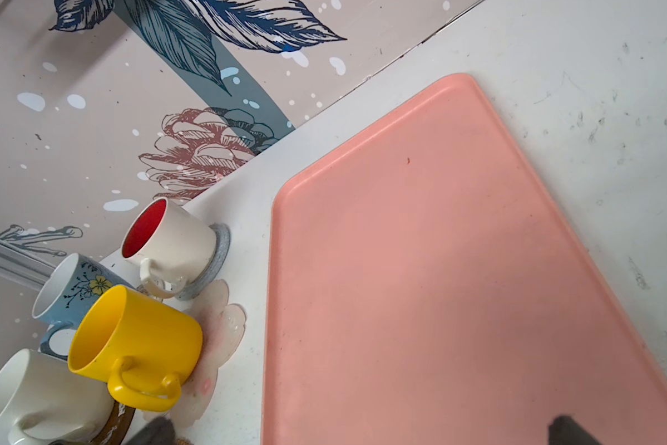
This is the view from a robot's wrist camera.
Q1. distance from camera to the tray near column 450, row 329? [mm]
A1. 269 mm

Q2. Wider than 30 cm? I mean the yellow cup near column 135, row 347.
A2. no

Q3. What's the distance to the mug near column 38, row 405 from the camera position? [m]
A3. 0.371 m

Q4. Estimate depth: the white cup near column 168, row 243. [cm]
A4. 44.6 cm

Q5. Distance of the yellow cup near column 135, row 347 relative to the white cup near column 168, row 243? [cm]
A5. 13.0 cm

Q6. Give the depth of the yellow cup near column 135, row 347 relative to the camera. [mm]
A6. 349 mm

